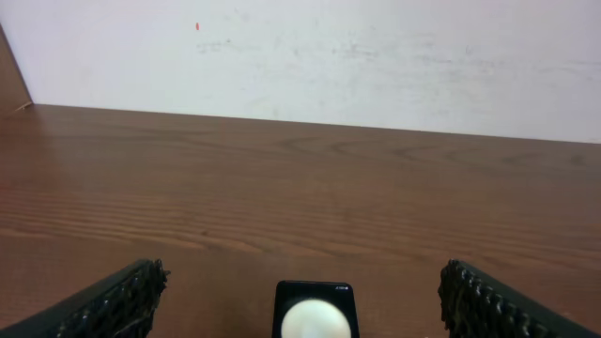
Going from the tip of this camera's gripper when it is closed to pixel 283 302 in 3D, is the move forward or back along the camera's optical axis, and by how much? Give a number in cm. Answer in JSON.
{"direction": "forward", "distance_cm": 17.0}

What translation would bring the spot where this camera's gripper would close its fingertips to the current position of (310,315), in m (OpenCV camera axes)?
(0.007, 0.088, 0.158)

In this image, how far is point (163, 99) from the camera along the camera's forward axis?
0.580 meters

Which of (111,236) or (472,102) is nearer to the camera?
(111,236)

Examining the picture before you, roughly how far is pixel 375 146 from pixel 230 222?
0.978 feet

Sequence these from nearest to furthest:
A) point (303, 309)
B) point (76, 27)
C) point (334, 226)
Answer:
point (303, 309)
point (334, 226)
point (76, 27)

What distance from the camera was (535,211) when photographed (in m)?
0.407

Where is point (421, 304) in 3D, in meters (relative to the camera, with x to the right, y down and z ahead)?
(0.108, 0.124, 0.278)

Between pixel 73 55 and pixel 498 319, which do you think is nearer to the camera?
pixel 498 319

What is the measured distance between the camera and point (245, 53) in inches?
21.21

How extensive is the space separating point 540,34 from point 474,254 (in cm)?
44.9

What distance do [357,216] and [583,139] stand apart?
59.7 centimetres

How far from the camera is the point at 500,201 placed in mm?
422

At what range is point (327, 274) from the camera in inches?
11.78

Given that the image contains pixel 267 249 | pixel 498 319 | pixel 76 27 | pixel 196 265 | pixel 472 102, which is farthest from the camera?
pixel 472 102

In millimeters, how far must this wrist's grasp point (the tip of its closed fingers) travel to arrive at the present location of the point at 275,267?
219

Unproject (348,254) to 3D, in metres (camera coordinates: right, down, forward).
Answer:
(0.048, 0.090, 0.322)

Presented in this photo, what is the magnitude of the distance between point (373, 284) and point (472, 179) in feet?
0.910

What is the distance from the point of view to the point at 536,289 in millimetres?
298

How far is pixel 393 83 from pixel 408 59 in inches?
1.87

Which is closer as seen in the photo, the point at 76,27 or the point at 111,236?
the point at 111,236

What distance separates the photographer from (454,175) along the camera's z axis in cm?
47.4

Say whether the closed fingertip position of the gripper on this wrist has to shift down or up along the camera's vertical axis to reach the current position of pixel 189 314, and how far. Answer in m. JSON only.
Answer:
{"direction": "down", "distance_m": 0.089}

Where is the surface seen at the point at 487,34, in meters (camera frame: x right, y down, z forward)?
(0.324, -0.237, 0.529)

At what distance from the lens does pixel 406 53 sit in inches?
21.38

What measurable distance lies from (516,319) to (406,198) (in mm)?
359

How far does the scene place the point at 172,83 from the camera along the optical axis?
22.19 inches
